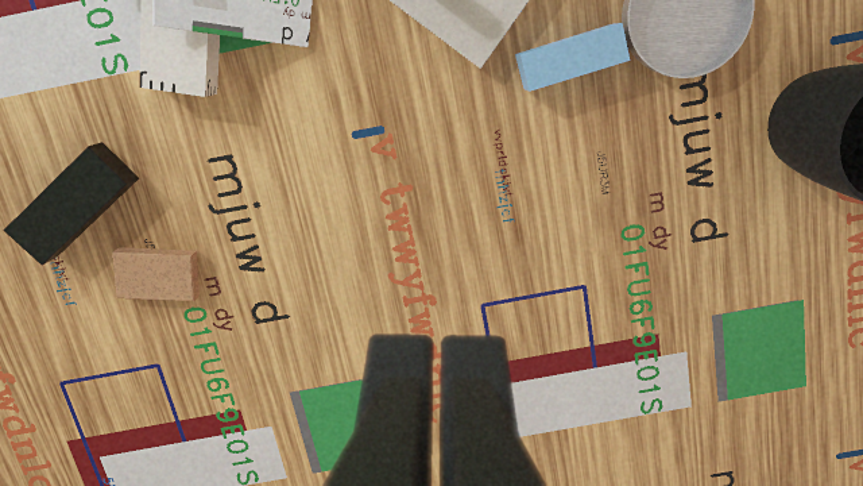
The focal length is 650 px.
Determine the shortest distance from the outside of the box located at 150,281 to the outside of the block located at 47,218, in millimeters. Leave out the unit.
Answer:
24
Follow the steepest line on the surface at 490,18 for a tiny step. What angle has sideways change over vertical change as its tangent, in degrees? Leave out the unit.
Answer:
90
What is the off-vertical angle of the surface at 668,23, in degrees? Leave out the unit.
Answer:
90
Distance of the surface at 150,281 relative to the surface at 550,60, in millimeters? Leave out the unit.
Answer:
306
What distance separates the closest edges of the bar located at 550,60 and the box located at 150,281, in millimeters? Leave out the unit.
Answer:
251
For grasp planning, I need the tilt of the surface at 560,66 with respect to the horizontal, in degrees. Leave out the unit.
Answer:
0
